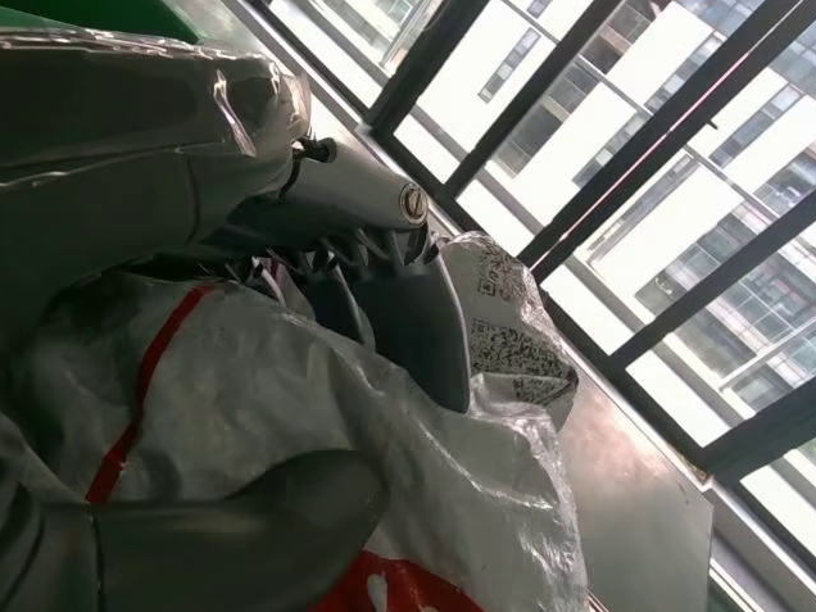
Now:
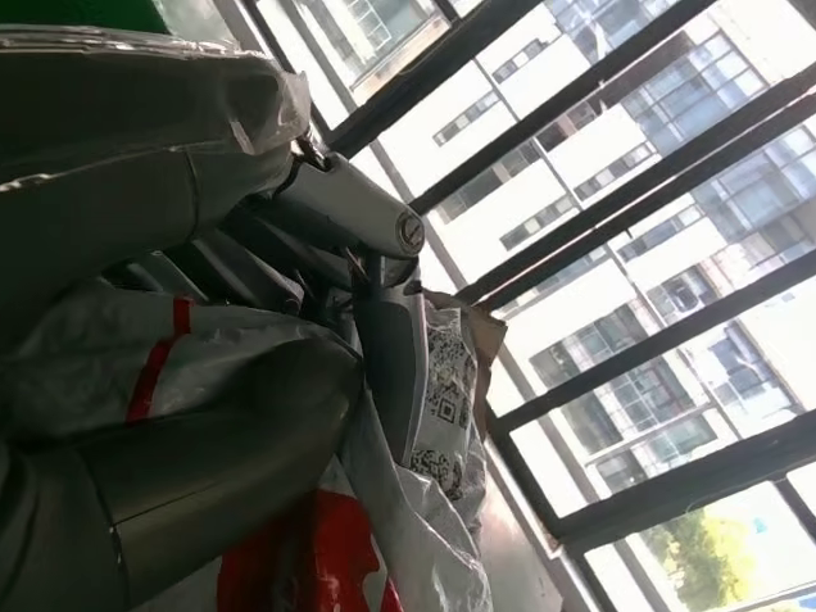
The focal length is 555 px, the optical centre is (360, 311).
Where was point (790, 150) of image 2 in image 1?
out of view
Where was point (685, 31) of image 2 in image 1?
out of view
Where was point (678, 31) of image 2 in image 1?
out of view
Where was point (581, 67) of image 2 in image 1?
out of view
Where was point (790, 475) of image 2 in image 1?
out of view
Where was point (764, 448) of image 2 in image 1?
out of view
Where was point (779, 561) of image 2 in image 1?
out of view
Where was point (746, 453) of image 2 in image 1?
out of view
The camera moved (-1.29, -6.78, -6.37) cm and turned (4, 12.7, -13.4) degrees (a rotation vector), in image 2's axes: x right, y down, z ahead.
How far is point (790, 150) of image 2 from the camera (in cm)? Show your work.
Match in image 1: out of view, so can't triangulate
Depth ~ 195.6 cm
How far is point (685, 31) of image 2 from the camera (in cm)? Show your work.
Match in image 1: out of view, so can't triangulate
Depth ~ 207.6 cm
